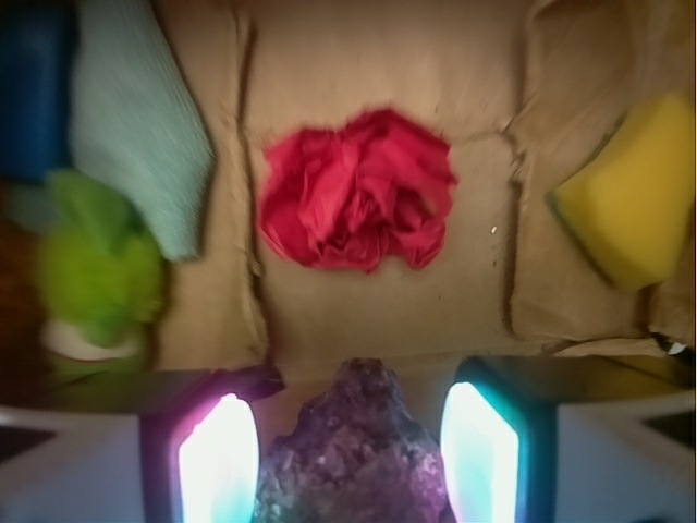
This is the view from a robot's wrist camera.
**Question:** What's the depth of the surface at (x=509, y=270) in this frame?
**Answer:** 15.6 cm.

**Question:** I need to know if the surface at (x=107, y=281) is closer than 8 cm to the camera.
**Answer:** No.

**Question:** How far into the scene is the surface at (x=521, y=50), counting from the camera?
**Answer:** 13.6 cm.

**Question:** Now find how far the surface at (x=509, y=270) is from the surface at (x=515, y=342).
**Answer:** 3.4 cm.

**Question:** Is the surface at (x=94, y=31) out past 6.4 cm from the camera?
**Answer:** Yes.

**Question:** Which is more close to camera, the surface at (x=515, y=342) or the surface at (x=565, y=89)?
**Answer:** The surface at (x=565, y=89).

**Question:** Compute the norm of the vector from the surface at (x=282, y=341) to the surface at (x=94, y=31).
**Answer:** 14.1 cm.

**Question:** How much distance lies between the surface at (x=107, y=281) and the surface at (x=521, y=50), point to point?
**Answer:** 18.1 cm.

